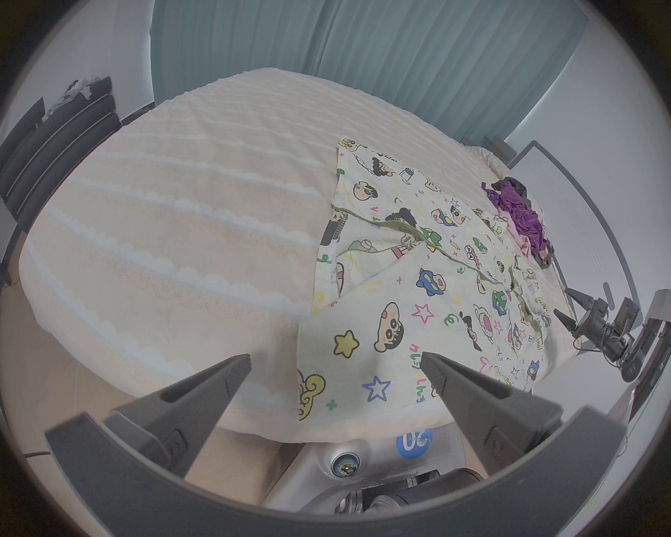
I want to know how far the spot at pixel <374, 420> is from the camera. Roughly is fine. Around 0.13 meters
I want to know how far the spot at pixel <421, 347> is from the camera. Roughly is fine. Around 0.16 meters
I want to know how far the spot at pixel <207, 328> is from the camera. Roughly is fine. Around 0.12 meters
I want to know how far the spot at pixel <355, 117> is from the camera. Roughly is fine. Around 0.46 meters
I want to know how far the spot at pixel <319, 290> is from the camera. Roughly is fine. Around 0.17 meters
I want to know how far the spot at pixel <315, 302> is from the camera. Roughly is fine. Around 0.16 meters
